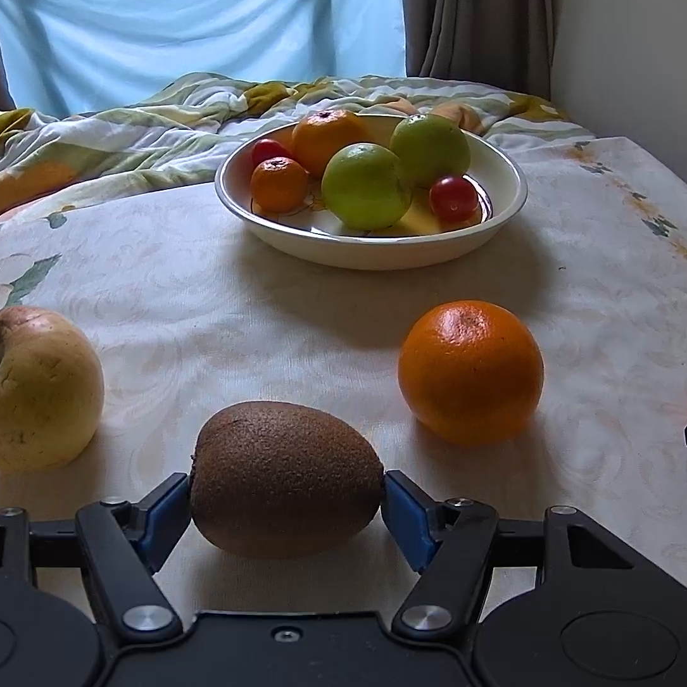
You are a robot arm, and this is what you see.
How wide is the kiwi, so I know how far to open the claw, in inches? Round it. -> Approx. 2 in
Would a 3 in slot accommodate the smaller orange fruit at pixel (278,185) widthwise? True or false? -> True
